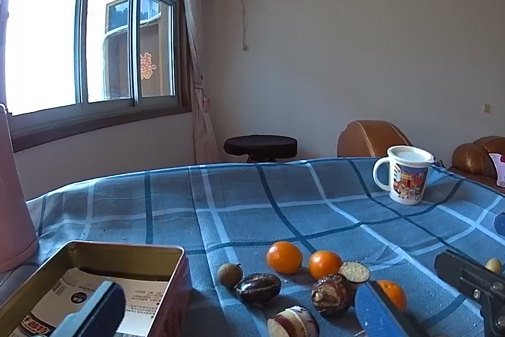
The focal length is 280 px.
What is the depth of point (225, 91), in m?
2.515
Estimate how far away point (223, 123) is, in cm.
262.7
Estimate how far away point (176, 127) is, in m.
2.184
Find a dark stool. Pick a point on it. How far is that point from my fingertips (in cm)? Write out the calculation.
Where the fingertips would meet: at (238, 276), depth: about 13.1 cm
Dark stool: at (260, 147), depth: about 209.9 cm
Ahead = object depth - fingertip depth = 209.9 - 13.1 = 196.8 cm
Right of the fingertips: about 16.5 cm
Down from the fingertips: about -46.3 cm
Distance = sqrt(ahead^2 + right^2 + down^2) = sqrt(196.8^2 + 16.5^2 + (-46.3)^2) = 202.8 cm
